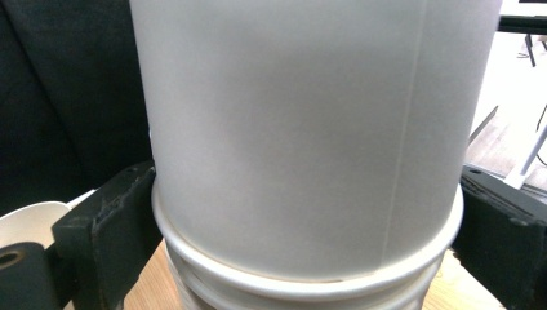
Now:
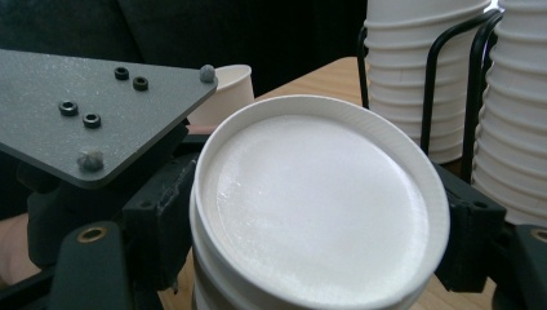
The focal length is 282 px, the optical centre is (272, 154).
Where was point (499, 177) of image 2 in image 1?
out of view
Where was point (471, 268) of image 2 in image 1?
on the gripper
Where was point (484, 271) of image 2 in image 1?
on the gripper
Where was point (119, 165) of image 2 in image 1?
on the gripper
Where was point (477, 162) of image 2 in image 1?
out of view
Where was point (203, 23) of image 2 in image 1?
[116, 43]
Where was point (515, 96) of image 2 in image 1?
out of view
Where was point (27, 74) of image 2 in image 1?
out of view
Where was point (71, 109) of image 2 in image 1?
out of view
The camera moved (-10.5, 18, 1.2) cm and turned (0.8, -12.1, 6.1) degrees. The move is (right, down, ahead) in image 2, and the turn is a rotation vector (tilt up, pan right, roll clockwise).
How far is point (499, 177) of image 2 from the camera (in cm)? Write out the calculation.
Match in image 1: out of view, so can't triangulate
Depth ≈ 17.7 cm
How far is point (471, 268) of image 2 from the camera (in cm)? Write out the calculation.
Match in image 1: it moves with the camera, so can't triangulate
Depth ≈ 7.2 cm
